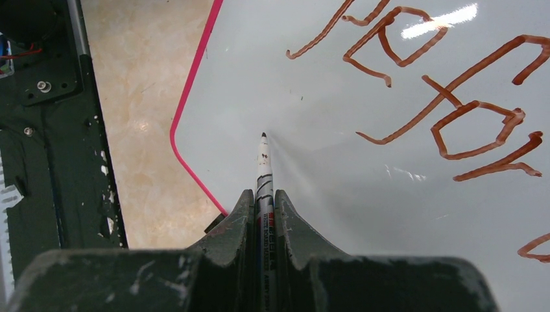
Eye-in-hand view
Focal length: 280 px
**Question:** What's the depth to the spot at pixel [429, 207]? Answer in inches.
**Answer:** 5.8 inches

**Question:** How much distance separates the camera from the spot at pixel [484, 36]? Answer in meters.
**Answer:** 0.108 meters

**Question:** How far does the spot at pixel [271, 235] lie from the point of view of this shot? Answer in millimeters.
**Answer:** 107 millimeters

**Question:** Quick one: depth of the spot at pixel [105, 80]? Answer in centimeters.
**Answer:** 32.9 centimeters

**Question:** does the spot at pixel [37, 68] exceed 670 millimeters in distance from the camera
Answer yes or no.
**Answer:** no

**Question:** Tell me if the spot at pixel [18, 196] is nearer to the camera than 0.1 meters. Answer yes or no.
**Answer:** no

